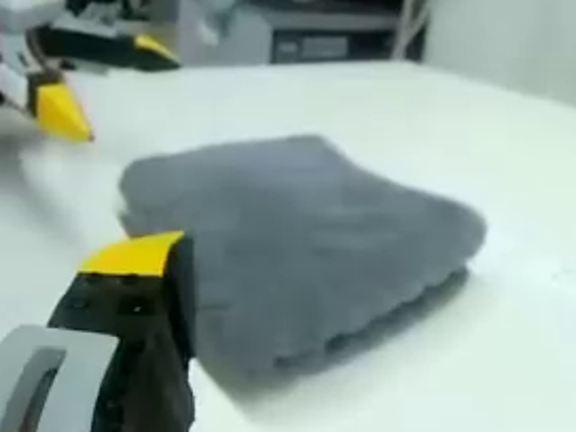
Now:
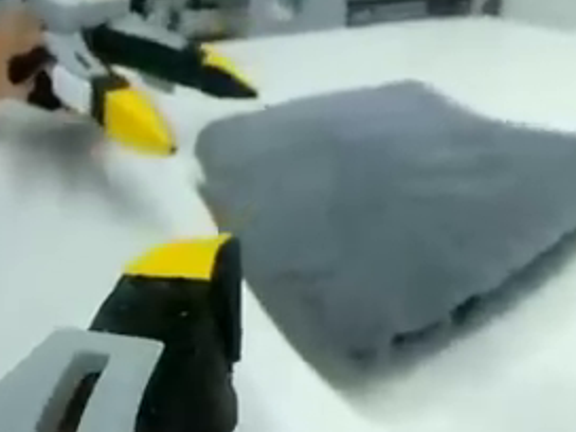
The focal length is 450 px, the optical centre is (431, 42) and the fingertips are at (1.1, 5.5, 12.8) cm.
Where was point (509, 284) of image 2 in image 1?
[374, 327]
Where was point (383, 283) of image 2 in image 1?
[274, 316]
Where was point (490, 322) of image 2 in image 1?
[356, 359]
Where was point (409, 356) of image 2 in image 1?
[290, 379]
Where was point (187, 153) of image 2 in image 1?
[105, 183]
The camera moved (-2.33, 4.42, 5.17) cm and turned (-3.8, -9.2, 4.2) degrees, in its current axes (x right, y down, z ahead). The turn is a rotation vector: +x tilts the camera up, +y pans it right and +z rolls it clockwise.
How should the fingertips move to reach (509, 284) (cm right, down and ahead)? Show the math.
Match in image 1: (374, 327)
Lens distortion: too large to triangulate
Depth by eye ≈ 19.0 cm
Right of the camera ≈ 3.7 cm
Down from the camera ≈ 11.6 cm
From the fingertips = (right, down, depth) − fingertips = (3.7, 11.6, 19.0) − (1.1, 5.5, 12.8) = (2.6, 6.1, 6.2) cm
Between the fingers? no
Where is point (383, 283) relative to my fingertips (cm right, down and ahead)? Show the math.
Match in image 1: (274, 316)
Lens distortion: too large to triangulate
Depth by eye ≈ 15.2 cm
Right of the camera ≈ -1.8 cm
Down from the camera ≈ 9.1 cm
From the fingertips = (right, down, depth) − fingertips = (-1.8, 9.1, 15.2) − (1.1, 5.5, 12.8) = (-2.9, 3.6, 2.4) cm
Between the fingers? no
